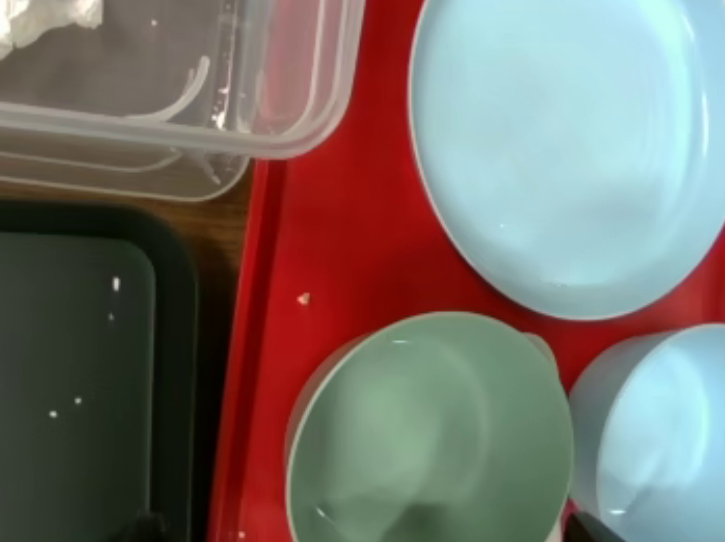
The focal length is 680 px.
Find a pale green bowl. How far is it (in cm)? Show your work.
Location: (433, 420)
Endpoints: (287, 470), (570, 470)
Span in pixels = 570 − 287 = 283 px
Physical span ≈ 11.5 cm
Distance from the camera = focal length × physical span ÷ span in pixels = 680 × 11.5 ÷ 283 = 27.6 cm
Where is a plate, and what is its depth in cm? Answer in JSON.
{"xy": [580, 75], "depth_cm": 30.8}
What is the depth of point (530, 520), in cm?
27.6
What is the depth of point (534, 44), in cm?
29.7
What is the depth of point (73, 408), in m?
0.241
